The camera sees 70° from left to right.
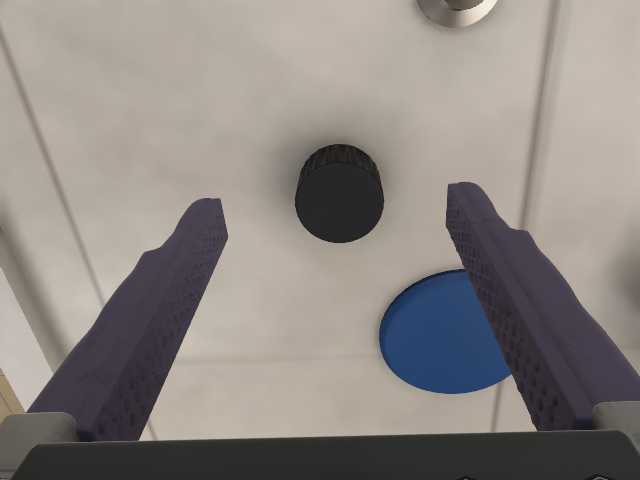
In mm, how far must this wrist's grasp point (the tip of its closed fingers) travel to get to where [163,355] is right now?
82

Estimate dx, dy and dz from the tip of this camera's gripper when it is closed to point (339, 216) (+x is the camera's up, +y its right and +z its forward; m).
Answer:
(0.003, 0.006, 0.094)

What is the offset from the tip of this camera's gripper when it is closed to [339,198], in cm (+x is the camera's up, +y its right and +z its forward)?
(1.3, 0.6, 8.8)

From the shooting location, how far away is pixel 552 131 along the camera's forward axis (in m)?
0.27

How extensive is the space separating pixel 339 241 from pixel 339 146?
0.185 ft

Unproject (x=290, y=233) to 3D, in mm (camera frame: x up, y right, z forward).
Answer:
(4, -20, 307)

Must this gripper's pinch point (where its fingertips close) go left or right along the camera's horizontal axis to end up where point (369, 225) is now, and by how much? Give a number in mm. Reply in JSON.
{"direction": "right", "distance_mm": 24}

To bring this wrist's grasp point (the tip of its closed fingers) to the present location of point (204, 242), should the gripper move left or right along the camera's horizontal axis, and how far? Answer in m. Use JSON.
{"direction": "left", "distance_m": 0.042}

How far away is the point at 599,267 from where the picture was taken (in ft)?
1.02

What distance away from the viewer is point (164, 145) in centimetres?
28.1

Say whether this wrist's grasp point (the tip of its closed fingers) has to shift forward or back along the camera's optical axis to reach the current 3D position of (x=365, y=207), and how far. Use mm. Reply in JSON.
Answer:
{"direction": "forward", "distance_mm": 90}

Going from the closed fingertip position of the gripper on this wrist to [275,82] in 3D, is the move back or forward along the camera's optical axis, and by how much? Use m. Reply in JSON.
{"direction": "forward", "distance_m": 0.092}

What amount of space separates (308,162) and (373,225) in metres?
0.05

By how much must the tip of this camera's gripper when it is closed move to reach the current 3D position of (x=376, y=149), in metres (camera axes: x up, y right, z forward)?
(0.044, 0.029, 0.109)

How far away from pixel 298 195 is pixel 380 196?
46 mm

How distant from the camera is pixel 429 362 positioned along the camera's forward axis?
1.133 feet

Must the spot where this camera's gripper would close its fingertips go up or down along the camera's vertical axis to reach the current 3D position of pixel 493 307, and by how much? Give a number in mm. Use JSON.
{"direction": "down", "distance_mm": 27}

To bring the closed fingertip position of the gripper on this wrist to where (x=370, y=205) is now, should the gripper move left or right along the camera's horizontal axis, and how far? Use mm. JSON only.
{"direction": "right", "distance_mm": 23}

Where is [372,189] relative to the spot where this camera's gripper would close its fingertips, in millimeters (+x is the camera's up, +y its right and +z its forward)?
(17, 24, 85)

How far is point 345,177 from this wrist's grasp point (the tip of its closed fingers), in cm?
8.6
